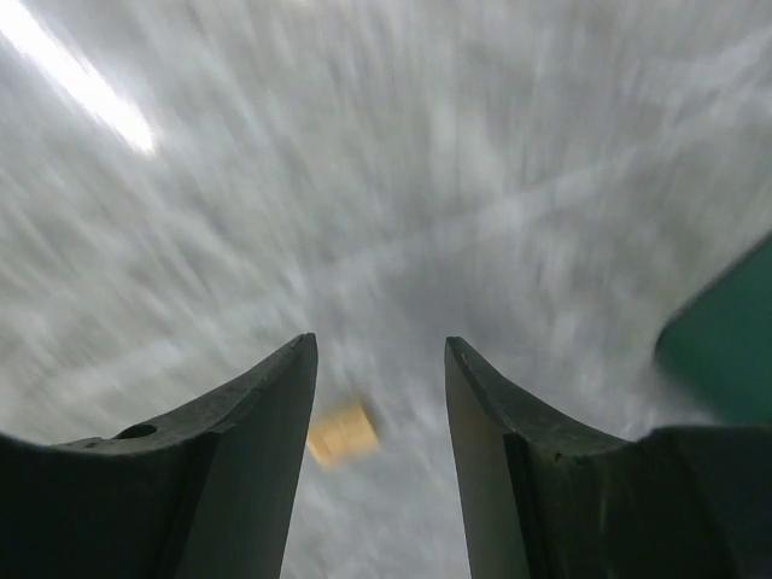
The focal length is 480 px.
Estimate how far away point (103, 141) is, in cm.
17.8
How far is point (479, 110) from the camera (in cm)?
19.3
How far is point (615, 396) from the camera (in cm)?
26.4
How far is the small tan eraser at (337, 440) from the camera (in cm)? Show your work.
True size ≈ 3.2 cm
Opposite edges: (312, 453), (371, 424)
Apparent size = √((371 − 312)² + (453 − 424)²) = 66 px
Distance = focal length × true size ÷ apparent size = 480 × 3.2 ÷ 66 = 23.3 cm
